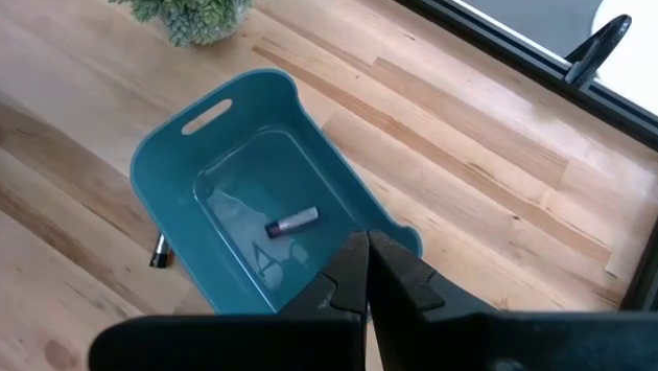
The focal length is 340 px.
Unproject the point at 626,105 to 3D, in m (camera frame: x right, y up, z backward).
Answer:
(0.308, 0.083, -0.339)

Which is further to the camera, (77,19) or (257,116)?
(77,19)

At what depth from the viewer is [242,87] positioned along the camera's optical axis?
27.7 cm

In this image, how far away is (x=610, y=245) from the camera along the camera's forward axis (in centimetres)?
32.5

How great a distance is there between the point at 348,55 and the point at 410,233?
0.695 feet

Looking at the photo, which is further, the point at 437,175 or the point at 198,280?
the point at 437,175

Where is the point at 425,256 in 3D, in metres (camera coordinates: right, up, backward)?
(0.093, -0.068, -0.321)

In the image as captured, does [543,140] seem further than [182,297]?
Yes

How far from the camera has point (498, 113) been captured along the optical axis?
1.160ft

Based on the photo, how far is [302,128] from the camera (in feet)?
1.037

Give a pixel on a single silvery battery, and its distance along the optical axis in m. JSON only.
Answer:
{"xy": [292, 223], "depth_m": 0.323}

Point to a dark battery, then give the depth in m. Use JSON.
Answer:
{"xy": [159, 251], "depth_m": 0.310}

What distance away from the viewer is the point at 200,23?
0.292 m

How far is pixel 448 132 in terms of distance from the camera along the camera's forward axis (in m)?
0.348

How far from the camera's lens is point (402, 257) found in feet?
0.267

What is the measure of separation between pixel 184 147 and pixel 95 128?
0.423 ft

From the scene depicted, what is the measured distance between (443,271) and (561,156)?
176 mm

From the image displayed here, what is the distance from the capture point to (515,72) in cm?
36.4

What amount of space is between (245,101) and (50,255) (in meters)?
0.232
